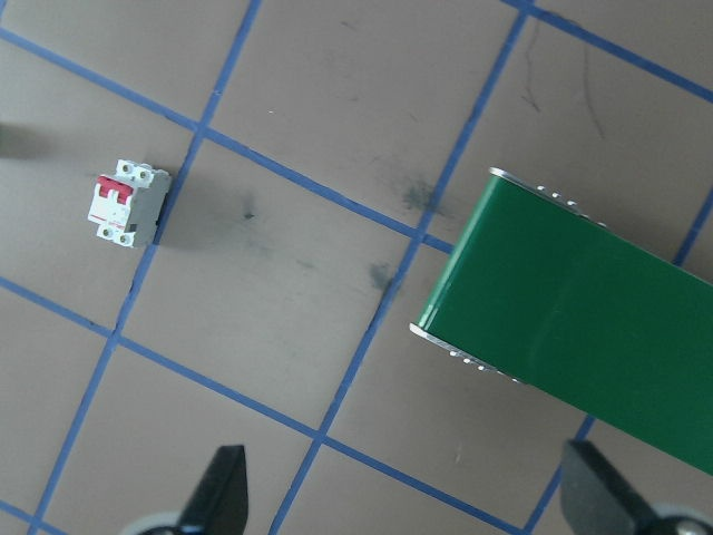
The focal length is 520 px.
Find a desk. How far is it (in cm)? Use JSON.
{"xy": [289, 280], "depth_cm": 53.5}
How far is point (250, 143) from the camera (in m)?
0.52
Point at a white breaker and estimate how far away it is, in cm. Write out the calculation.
Position in the image: (125, 204)
Edge pixels: (114, 243), (139, 162)
Size in pixels = sqrt((139 - 114)^2 + (243 - 162)^2) = 85 px
Real size ≈ 8.1 cm
Depth = focal length * real size / size in pixels = 520 * 8.1 / 85 = 49.6 cm
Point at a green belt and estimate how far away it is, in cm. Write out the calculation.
Position in the image: (579, 312)
Edge pixels: (562, 401), (639, 249)
Size in pixels = sqrt((639 - 562)^2 + (401 - 249)^2) = 170 px
Real size ≈ 14.9 cm
Depth = focal length * real size / size in pixels = 520 * 14.9 / 170 = 45.6 cm
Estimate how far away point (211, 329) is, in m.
0.55
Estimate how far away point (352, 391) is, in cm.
54.4
